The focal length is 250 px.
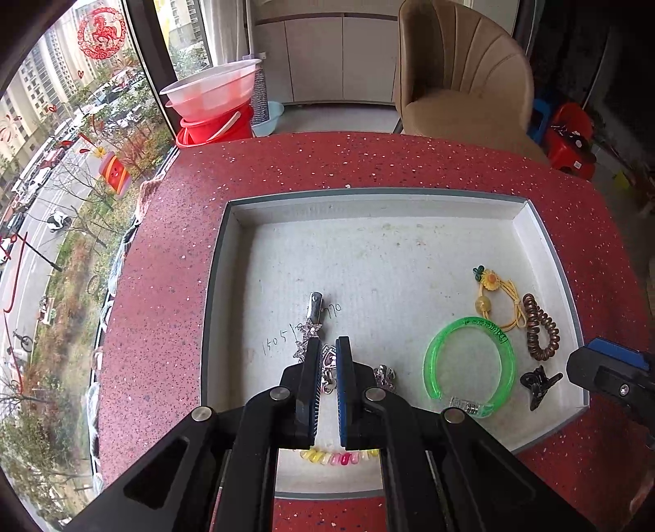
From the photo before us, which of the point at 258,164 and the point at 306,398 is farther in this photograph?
the point at 258,164

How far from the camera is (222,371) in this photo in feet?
0.51

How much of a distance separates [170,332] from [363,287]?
0.17 m

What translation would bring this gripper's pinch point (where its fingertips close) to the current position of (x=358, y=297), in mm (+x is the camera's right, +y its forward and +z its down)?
(21, 57, -22)

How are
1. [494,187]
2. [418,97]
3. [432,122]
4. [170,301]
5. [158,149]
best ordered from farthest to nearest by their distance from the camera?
[158,149]
[418,97]
[432,122]
[494,187]
[170,301]

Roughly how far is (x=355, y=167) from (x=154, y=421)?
31.5 cm

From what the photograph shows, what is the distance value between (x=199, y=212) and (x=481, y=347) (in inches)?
11.53

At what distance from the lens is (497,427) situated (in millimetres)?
139

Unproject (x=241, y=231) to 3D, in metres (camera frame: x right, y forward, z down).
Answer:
(-0.080, 0.215, -0.043)

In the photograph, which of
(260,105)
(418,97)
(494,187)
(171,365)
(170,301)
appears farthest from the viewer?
(260,105)

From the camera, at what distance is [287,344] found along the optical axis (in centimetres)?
17.3

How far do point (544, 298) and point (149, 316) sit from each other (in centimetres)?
37.4

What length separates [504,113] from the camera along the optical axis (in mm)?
599

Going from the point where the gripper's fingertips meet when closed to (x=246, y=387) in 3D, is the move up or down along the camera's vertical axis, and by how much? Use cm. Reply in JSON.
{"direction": "down", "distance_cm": 4.2}

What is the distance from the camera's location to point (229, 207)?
19.0 cm

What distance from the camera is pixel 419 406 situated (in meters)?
0.15

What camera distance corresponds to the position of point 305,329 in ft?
0.56

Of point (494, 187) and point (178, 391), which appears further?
point (494, 187)

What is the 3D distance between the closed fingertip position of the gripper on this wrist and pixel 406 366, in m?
0.07

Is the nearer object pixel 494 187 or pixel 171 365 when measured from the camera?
pixel 171 365

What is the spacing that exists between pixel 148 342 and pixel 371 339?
7.48 inches

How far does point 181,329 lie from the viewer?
0.598ft

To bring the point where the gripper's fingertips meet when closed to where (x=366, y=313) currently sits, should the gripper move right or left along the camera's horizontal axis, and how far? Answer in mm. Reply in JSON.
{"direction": "right", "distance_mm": 26}

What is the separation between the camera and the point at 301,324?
179 mm

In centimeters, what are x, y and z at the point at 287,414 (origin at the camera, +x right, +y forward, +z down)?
(-1.4, 7.5, 4.5)

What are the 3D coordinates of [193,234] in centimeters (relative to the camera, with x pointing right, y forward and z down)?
(-13.7, 22.4, -4.5)

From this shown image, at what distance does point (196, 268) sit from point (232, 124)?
78.7cm
